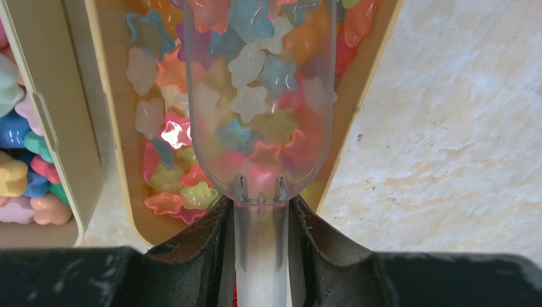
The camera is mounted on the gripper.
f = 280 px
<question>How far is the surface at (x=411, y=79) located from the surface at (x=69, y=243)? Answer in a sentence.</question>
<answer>My estimate is 21.8cm.</answer>
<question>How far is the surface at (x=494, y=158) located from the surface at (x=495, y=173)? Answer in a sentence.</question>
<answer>My estimate is 2.2cm.</answer>
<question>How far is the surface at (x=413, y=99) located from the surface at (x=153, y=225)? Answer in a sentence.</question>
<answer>My estimate is 17.6cm.</answer>
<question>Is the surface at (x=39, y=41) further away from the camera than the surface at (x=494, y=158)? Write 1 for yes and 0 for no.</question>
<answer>0</answer>
